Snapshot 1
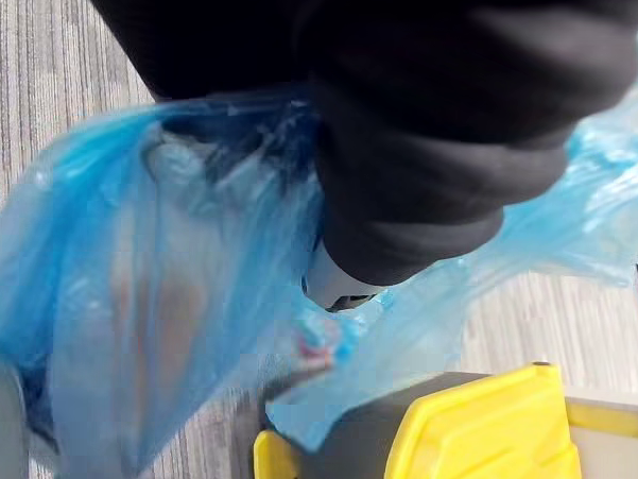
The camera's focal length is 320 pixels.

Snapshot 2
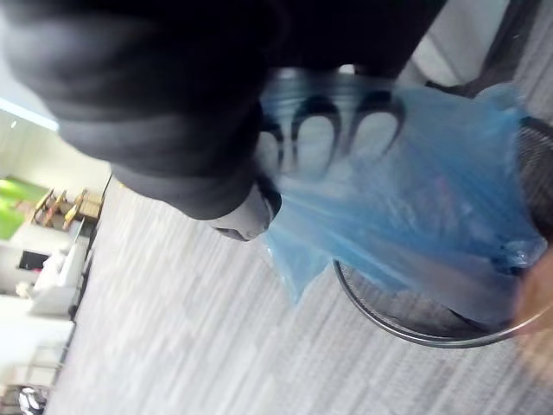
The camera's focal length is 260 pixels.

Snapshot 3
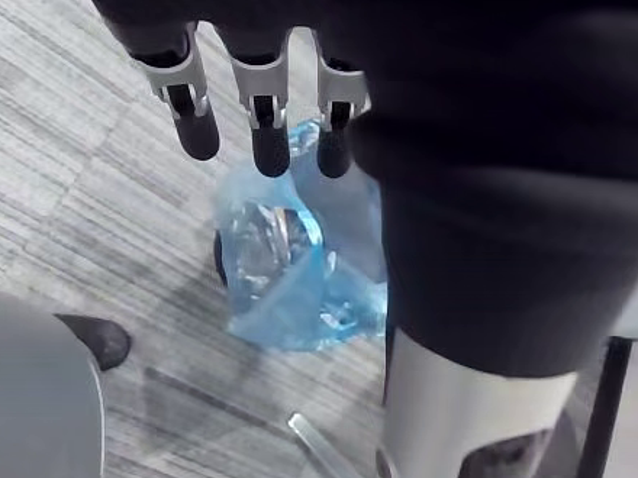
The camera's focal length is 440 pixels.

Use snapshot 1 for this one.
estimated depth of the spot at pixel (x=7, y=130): 533 millimetres
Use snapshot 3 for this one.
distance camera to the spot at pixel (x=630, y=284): 61 millimetres
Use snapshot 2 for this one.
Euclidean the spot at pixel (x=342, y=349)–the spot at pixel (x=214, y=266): 669 millimetres
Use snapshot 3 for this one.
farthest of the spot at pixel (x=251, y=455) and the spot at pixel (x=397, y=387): The spot at pixel (x=251, y=455)
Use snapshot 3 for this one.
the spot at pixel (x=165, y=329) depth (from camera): 598 millimetres
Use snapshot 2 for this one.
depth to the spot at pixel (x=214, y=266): 1069 millimetres
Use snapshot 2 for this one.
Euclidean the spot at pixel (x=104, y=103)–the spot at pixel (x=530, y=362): 488 millimetres
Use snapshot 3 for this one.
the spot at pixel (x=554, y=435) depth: 872 millimetres
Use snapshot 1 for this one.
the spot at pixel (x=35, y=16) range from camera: 575 millimetres
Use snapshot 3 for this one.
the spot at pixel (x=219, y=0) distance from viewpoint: 69 millimetres
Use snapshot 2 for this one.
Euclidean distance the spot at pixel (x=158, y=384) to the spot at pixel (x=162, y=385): 35 millimetres
